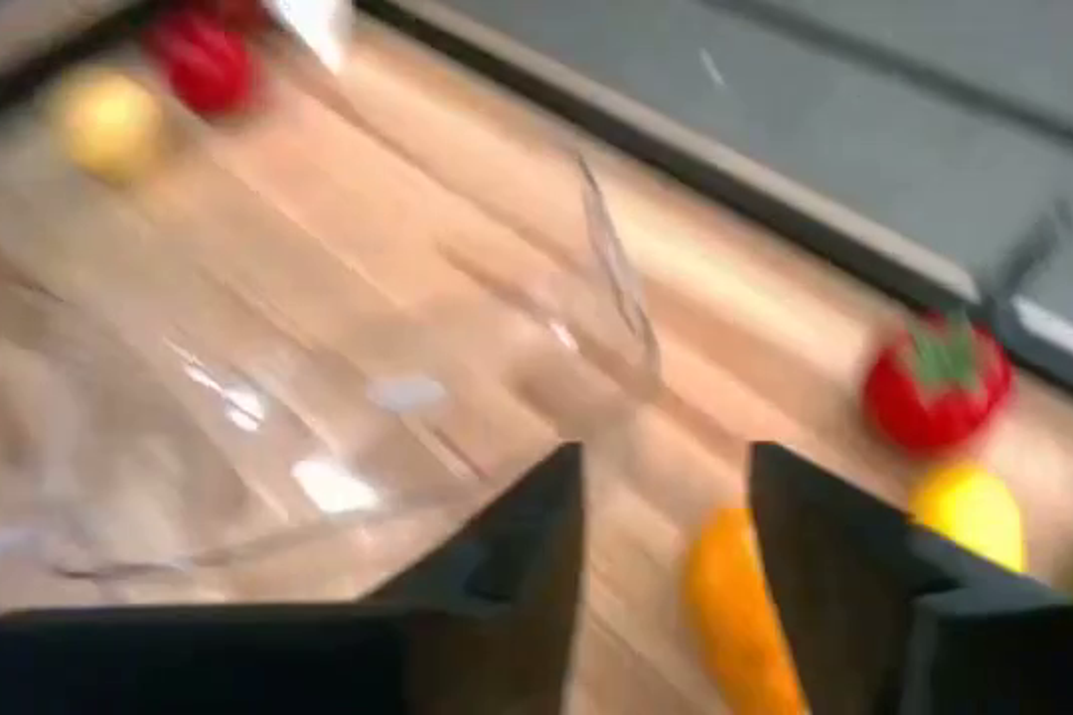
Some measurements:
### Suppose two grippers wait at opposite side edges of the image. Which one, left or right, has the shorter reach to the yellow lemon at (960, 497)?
right

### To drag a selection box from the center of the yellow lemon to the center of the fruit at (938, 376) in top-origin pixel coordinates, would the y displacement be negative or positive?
negative

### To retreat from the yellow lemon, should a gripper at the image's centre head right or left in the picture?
left

